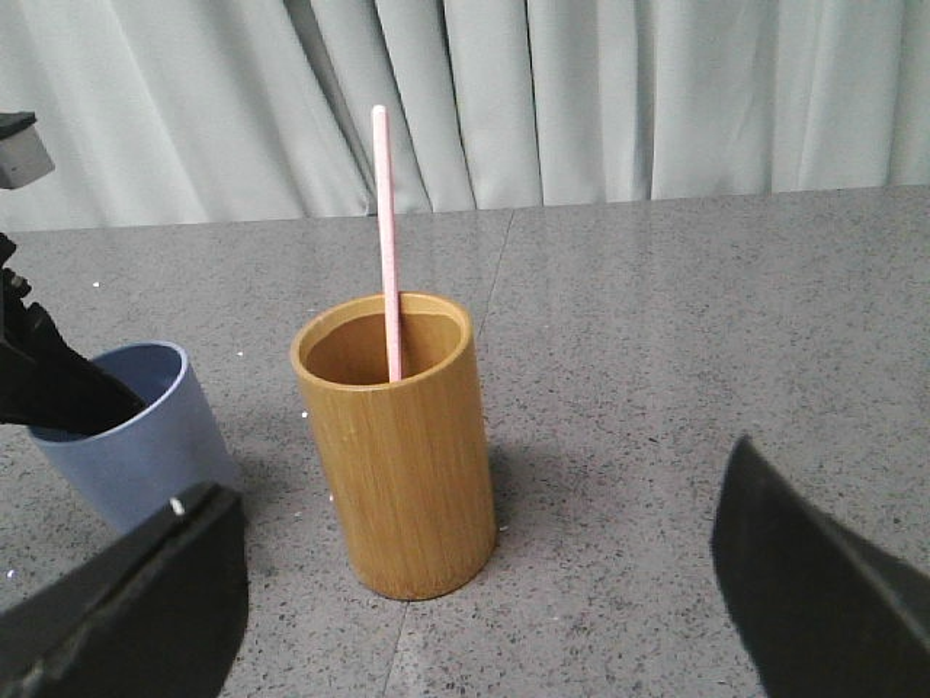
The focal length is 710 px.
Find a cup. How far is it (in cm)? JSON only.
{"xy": [401, 447], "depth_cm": 30.3}
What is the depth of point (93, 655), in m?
0.075
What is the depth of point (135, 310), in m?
0.666
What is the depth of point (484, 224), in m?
0.726
